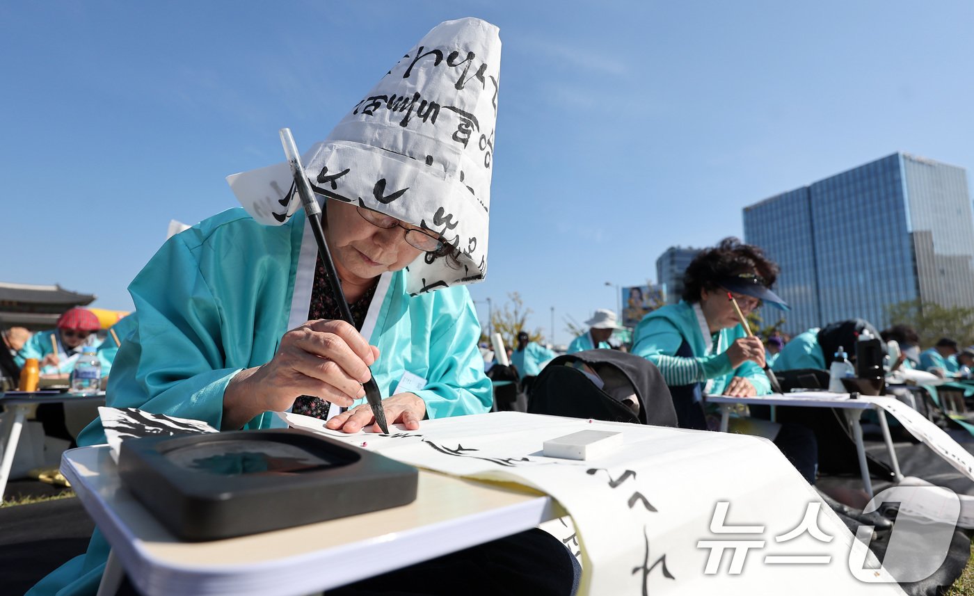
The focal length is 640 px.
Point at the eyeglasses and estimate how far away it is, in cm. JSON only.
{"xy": [411, 233], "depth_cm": 82.0}
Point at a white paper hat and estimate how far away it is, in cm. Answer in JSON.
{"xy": [410, 151], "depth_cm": 77.5}
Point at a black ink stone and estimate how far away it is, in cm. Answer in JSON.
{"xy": [259, 482], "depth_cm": 33.6}
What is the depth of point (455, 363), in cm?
97.3
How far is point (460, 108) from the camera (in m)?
0.819
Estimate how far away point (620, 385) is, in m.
1.150
